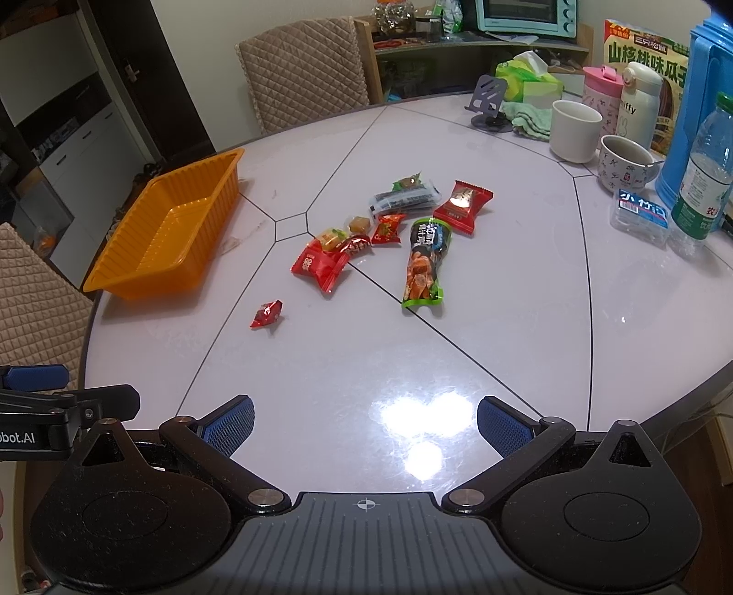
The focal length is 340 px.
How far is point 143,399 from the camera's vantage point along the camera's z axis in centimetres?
33.3

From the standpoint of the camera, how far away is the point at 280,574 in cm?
3.8

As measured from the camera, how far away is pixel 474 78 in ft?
4.051

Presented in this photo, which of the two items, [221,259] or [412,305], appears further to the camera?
[221,259]

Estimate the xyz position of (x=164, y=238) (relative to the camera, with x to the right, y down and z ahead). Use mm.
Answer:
(-347, -135, 505)

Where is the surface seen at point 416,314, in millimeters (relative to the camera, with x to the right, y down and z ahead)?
(49, -2, 333)

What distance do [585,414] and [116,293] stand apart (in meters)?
0.600

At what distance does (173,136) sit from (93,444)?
3.478 m

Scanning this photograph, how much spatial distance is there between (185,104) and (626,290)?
3.309m

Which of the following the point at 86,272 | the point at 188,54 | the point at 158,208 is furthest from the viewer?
the point at 86,272

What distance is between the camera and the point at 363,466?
260mm

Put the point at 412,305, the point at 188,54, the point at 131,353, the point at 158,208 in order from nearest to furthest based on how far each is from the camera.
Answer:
the point at 412,305, the point at 131,353, the point at 158,208, the point at 188,54

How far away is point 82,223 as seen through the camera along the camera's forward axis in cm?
170.4

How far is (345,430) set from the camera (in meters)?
0.280

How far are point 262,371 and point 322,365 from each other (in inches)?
2.46

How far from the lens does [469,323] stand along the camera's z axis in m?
0.316

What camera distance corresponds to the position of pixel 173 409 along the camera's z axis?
0.319 metres

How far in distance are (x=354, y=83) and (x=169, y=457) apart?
4.372 ft

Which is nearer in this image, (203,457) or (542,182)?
(203,457)

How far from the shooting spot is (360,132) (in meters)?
0.584

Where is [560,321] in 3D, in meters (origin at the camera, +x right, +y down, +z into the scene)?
(0.190, 0.005, 0.297)

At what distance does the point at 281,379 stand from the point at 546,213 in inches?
14.71

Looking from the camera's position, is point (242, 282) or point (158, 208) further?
point (158, 208)
